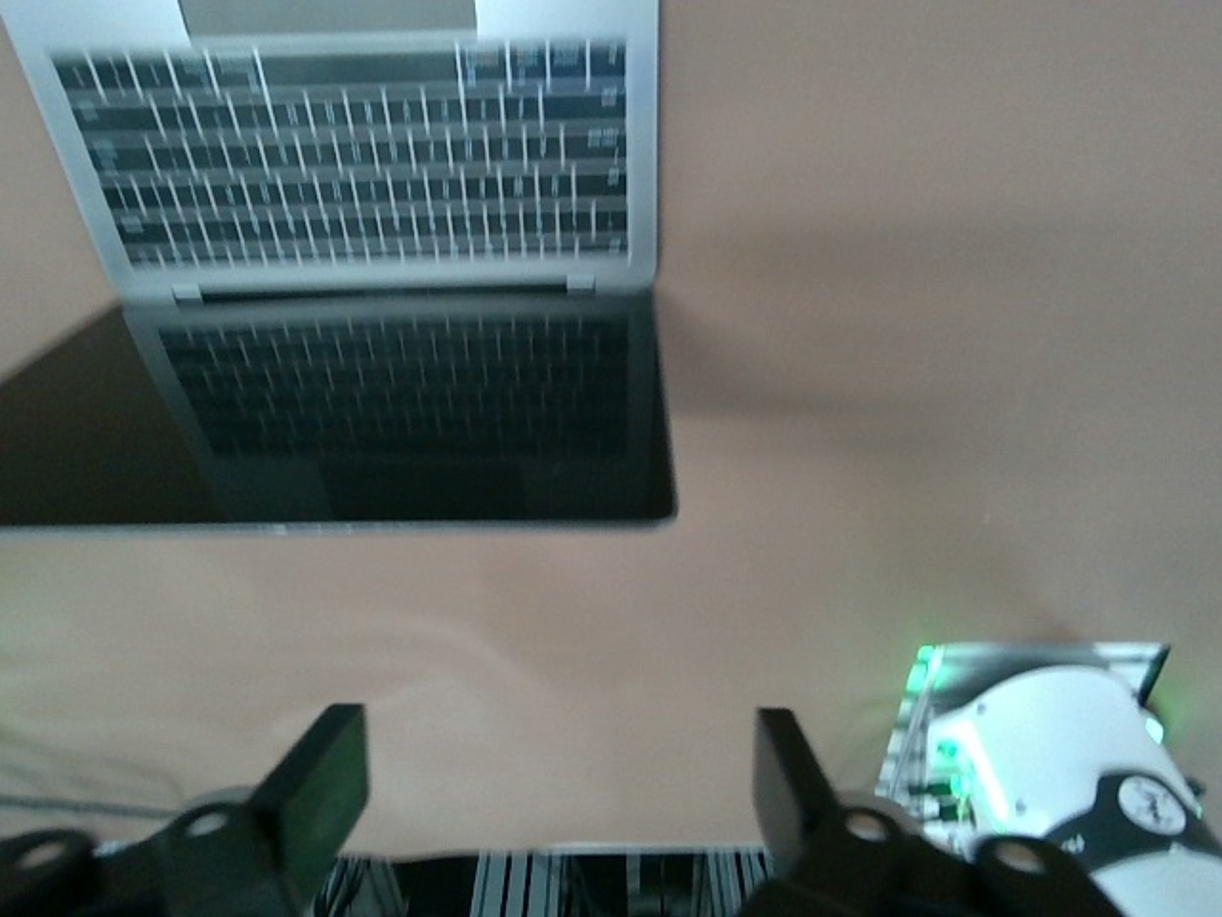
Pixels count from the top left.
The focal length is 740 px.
Work out the camera-relative left/right, up/down and forward/back move that takes the laptop at [371, 214] to the spot where the keyboard at [468, 151] is.
A. 5.4 cm left, 2.6 cm up, 1.6 cm back B. 5.4 cm left, 2.6 cm down, 1.6 cm back C. 5.4 cm right, 2.6 cm down, 1.6 cm back D. 5.4 cm right, 2.6 cm up, 1.6 cm back
D.
Is the width of the keyboard at [468, 151] greater than 20 cm?
A. No B. Yes
A.
